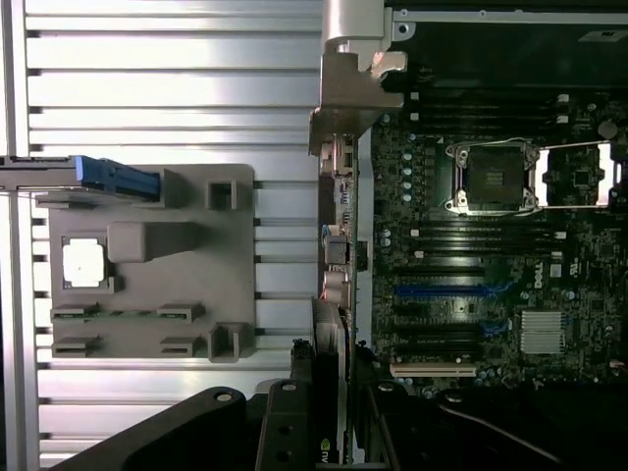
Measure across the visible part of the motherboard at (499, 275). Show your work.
Actual span ≈ 30.3 cm
Edges: (499, 91), (499, 384)
Apparent span = 384 - 91 = 293 px
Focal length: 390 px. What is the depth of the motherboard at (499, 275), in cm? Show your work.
Depth = focal length * actual span / apparent span = 390 * 30.3 / 293 = 40.3 cm
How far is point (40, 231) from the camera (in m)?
0.418
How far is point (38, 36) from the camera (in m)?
0.411
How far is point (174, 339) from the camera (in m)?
0.407
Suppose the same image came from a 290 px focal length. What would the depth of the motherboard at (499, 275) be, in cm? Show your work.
Depth = focal length * actual span / apparent span = 290 * 30.3 / 293 = 30.0 cm
